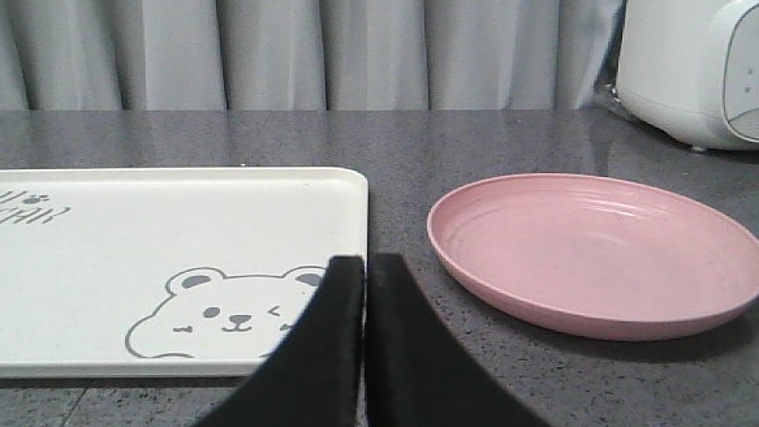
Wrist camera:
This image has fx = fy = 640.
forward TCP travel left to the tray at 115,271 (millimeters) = 253
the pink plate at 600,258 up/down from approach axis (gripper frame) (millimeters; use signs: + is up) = -146
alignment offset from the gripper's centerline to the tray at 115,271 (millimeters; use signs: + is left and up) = +157, -153
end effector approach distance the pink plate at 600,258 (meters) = 0.253
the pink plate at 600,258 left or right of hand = right
